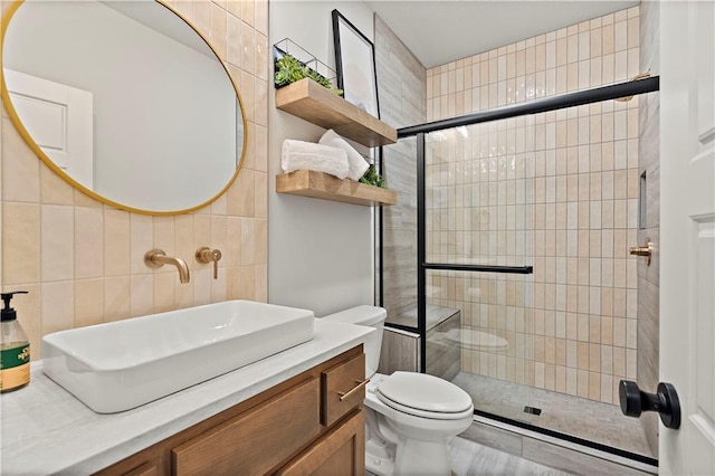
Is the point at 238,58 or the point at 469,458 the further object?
the point at 469,458

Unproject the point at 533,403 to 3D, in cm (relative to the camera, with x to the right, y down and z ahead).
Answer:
(102, 96, 204)

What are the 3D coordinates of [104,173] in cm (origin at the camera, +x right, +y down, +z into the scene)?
(-71, -18, 98)

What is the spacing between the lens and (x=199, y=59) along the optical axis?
4.01 feet

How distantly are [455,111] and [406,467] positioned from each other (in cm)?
264

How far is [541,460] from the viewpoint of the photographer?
177 cm

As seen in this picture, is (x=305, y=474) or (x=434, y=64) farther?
(x=434, y=64)

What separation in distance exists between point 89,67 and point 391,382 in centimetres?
164

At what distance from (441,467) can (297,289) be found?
978mm

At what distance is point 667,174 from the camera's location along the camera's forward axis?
0.63 meters

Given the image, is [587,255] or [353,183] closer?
[353,183]

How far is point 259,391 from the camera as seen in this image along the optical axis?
29.4 inches

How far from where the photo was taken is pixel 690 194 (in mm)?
525

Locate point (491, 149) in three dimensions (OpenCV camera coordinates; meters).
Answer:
(0.77, -0.51, 2.03)

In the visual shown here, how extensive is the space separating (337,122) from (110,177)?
104cm

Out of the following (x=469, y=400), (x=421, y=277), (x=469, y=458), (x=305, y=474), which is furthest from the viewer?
(x=421, y=277)

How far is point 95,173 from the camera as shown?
96 cm

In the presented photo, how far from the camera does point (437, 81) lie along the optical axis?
3.08m

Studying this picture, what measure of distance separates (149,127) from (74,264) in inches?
18.2

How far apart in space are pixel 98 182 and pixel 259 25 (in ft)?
3.03

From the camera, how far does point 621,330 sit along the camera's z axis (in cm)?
232

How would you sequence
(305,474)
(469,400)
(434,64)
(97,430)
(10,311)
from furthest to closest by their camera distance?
(434,64), (469,400), (305,474), (10,311), (97,430)

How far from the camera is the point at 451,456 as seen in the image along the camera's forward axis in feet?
5.94
